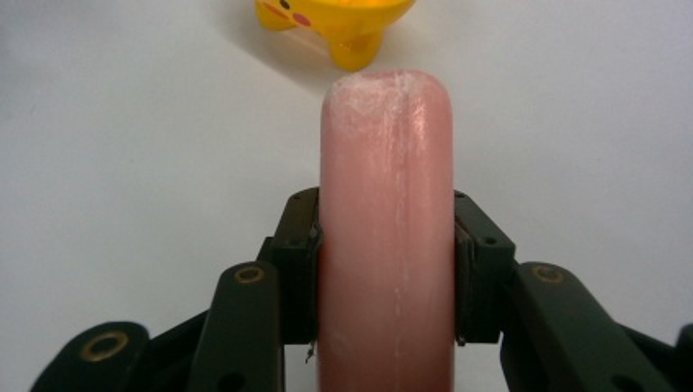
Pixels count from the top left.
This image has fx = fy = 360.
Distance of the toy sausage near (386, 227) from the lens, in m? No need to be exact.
around 0.07 metres
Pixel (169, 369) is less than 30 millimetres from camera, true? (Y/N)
N
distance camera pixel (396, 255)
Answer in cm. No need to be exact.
around 7 centimetres
